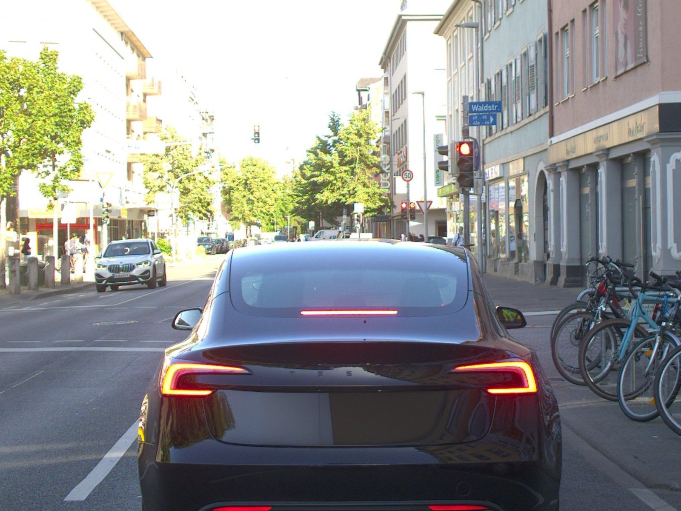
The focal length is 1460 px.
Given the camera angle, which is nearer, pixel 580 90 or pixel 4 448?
pixel 4 448

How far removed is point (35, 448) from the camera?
34.1ft

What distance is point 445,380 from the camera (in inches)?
226

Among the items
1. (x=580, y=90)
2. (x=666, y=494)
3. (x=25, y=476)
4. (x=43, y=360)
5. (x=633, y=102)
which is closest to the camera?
(x=666, y=494)

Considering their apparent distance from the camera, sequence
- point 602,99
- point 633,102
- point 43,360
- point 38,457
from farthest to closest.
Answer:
point 602,99 → point 633,102 → point 43,360 → point 38,457

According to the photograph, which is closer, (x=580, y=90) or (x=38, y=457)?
(x=38, y=457)

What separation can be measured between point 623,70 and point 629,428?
22002 mm

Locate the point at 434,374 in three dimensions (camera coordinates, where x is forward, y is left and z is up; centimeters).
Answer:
(574, -37, -46)

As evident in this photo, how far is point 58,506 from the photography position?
8105mm

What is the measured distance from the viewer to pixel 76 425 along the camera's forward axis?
1157cm

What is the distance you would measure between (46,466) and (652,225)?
72.9ft

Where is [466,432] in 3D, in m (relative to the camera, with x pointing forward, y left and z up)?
(5.72, -0.49, -0.69)

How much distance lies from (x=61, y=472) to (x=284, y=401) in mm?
3811

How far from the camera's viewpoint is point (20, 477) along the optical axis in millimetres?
9191

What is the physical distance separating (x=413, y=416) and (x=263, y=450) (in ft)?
2.01

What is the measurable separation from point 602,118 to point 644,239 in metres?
3.68

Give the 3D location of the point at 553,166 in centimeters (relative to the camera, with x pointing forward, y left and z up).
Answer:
(4180, -611, 253)

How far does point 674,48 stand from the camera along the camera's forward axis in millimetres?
27268

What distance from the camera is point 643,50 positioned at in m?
29.7

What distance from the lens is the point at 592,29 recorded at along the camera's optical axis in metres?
35.5

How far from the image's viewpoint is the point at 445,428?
5.72 metres

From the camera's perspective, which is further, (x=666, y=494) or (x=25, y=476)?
(x=25, y=476)

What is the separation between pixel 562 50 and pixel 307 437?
35.3m
